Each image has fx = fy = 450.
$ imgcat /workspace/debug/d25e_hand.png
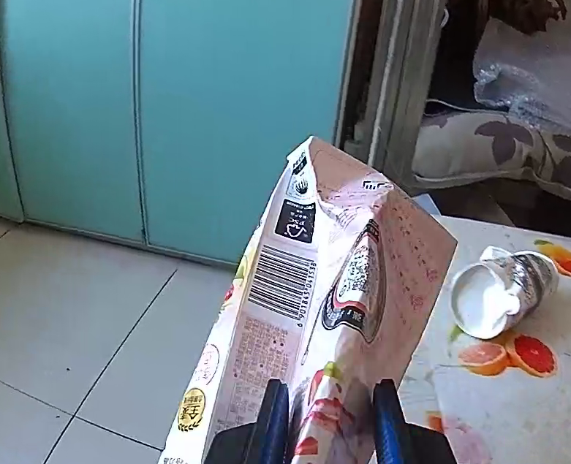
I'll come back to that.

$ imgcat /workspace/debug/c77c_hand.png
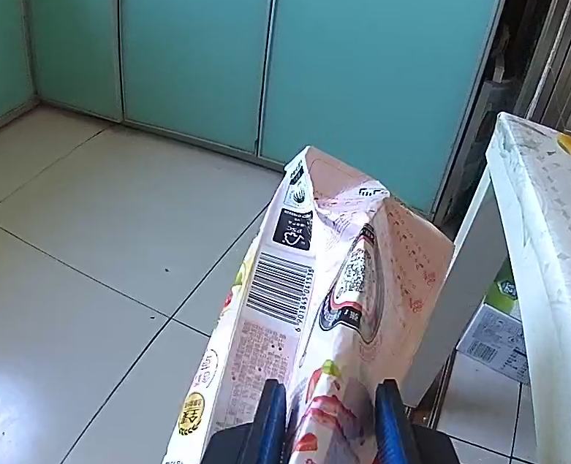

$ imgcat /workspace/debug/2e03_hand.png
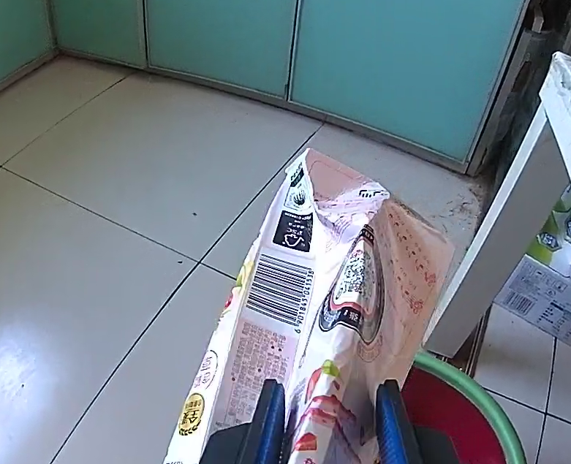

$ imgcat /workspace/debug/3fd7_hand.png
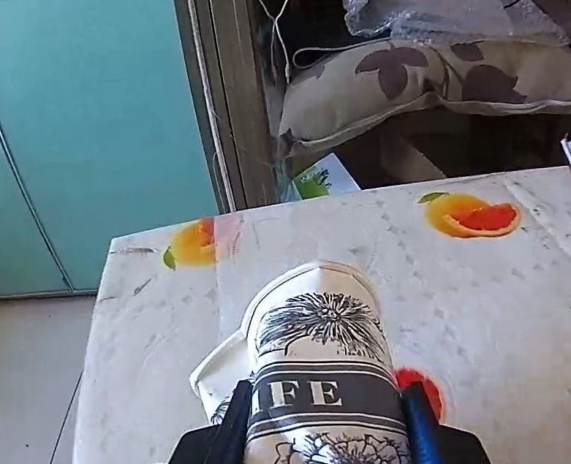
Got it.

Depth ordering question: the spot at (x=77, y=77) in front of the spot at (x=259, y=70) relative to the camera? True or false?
False
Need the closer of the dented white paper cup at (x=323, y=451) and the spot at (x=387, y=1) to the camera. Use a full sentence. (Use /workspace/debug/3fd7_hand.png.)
In the comparison between the dented white paper cup at (x=323, y=451) and the spot at (x=387, y=1), the closer to the camera is the dented white paper cup at (x=323, y=451).
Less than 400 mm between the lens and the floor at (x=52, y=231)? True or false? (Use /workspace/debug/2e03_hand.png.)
False
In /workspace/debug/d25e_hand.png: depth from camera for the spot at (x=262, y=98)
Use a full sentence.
The z-distance from the camera to the spot at (x=262, y=98) is 804 mm.
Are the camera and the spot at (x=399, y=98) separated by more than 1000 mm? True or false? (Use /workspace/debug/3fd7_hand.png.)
False
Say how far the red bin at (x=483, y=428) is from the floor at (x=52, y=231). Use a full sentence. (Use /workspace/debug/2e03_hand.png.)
Taking depth into account, the red bin at (x=483, y=428) and the floor at (x=52, y=231) are 755 mm apart.
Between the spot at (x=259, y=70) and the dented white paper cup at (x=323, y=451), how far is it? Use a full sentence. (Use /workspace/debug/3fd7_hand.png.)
The estimated distance from the spot at (x=259, y=70) to the dented white paper cup at (x=323, y=451) is 399 mm.
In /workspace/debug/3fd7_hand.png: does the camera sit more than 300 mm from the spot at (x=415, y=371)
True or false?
False
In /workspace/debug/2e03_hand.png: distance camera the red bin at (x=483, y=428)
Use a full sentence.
The camera sees the red bin at (x=483, y=428) at a depth of 301 mm.
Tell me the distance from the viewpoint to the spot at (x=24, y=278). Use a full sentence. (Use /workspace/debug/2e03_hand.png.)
Along the camera's viewing axis, the spot at (x=24, y=278) is 675 mm out.
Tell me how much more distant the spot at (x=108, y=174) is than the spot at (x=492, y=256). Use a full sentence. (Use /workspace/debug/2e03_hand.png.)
The spot at (x=108, y=174) is farther from the camera than the spot at (x=492, y=256) by 394 mm.
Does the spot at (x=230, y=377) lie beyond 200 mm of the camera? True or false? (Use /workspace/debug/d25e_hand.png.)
False
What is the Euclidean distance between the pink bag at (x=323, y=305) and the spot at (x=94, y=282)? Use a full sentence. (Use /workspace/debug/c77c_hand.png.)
The vector from the pink bag at (x=323, y=305) to the spot at (x=94, y=282) has a length of 746 mm.
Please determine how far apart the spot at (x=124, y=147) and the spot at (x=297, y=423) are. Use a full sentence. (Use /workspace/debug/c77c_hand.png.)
Measured in 3D, the distance from the spot at (x=124, y=147) to the spot at (x=297, y=423) is 1145 mm.
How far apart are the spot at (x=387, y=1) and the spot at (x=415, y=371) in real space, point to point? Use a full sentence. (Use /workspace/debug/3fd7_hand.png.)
The distance from the spot at (x=387, y=1) to the spot at (x=415, y=371) is 576 mm.
